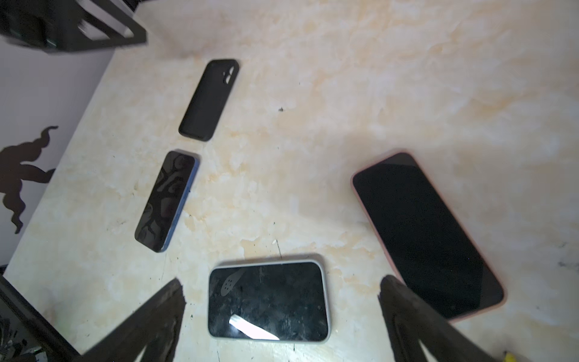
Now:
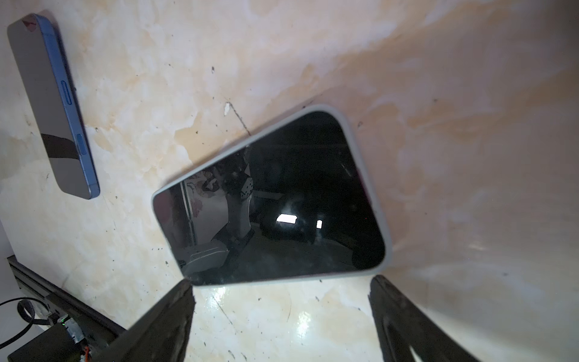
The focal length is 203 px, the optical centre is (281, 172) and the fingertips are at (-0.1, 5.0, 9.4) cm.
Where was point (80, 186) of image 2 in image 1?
[156, 242]
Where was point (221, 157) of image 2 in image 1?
[262, 264]
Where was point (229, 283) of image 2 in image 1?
[235, 338]
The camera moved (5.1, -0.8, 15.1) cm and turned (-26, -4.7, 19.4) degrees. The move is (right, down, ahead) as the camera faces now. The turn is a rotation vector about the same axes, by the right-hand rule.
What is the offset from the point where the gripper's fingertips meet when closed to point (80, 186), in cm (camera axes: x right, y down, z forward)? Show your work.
In image 1: (156, 242)
Lens distortion: small
With the camera's turn undone = (156, 242) rotated by (26, 4.7, -19.4) degrees = (199, 178)
Shift in x = 199 - 80 = 119 px
Pixels from centre = 199 - 281 = -82 px
Depth = (focal length · move right - pixels from centre · move ahead) / shift = (203 · 5.1 - (-82) · 15.1) / 119 = (1035.3 - (-1238.2)) / 119 = 2273.5 / 119 = 19.1 cm
Right of the camera = (x - centre x) · depth / focal length = (80 - 281) · 19.1 / 203 = -18.9 cm
Down from the camera = (y - centre y) · depth / focal length = (186 - 172) · 19.1 / 203 = 1.3 cm
Offset = (right, down, depth) - fingertips = (-18.9, 1.3, 19.1) - (-0.1, 5.0, 9.4) = (-18.8, -3.7, 9.7) cm
Would closing now pinch that exact spot? no
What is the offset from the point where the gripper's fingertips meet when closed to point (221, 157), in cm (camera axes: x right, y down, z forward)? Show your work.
In image 1: (262, 264)
Lens distortion: small
With the camera's turn undone = (262, 264) rotated by (26, 4.7, -19.4) degrees = (294, 166)
Shift in x = 294 - 221 = 73 px
Pixels from centre = 294 - 281 = 13 px
Depth = (focal length · move right - pixels from centre · move ahead) / shift = (203 · 5.1 - 13 · 15.1) / 73 = (1035.3 - 196.3) / 73 = 839 / 73 = 11.5 cm
Right of the camera = (x - centre x) · depth / focal length = (221 - 281) · 11.5 / 203 = -3.4 cm
Down from the camera = (y - centre y) · depth / focal length = (157 - 172) · 11.5 / 203 = -0.8 cm
Offset = (right, down, depth) - fingertips = (-3.4, -0.8, 11.5) - (-0.1, 5.0, 9.4) = (-3.3, -5.8, 2.1) cm
Would closing now pinch that exact spot? no
